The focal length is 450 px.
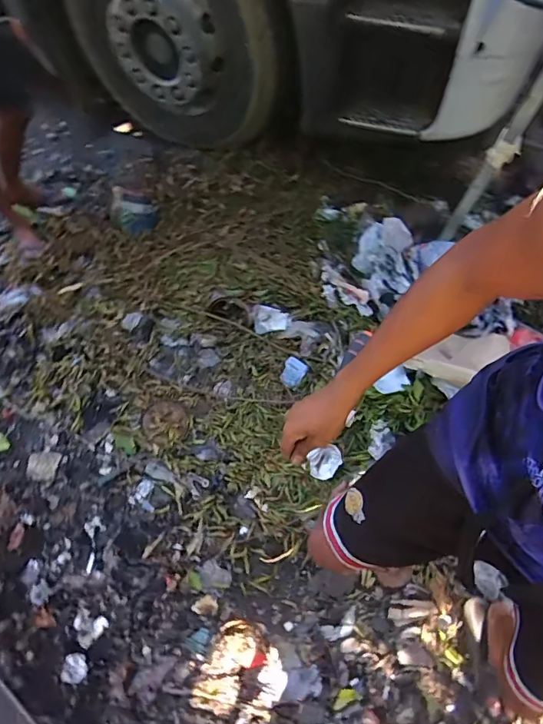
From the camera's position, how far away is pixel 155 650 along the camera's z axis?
1.151m

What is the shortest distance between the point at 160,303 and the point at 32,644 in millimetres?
1076

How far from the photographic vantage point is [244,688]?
1.108 meters

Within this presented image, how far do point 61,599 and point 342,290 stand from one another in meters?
1.285

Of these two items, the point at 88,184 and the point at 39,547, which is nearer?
the point at 39,547

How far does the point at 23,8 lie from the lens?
189.4 centimetres

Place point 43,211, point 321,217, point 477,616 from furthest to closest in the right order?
point 321,217 > point 43,211 > point 477,616

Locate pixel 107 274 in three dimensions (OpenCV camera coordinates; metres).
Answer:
(-0.605, -0.324, 1.706)

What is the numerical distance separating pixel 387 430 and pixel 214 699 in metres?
0.856

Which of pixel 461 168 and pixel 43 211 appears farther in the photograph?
pixel 461 168

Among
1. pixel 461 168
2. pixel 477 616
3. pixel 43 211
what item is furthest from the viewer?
pixel 461 168

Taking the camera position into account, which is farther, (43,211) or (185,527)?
(43,211)

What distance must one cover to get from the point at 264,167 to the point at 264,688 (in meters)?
1.964

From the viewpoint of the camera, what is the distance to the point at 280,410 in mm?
1475

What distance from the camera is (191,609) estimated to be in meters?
1.201

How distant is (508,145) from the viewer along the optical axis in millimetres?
1254

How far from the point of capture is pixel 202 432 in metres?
1.446

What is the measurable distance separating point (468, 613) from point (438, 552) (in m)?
0.682

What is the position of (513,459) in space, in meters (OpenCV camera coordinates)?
(0.301, 0.121, 0.537)

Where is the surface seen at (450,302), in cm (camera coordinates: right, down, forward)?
(19.0, -6.3, 46.4)

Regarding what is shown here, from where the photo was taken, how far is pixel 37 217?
1.833 m

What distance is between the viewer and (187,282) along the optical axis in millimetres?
1719

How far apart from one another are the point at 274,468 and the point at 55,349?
0.888 m
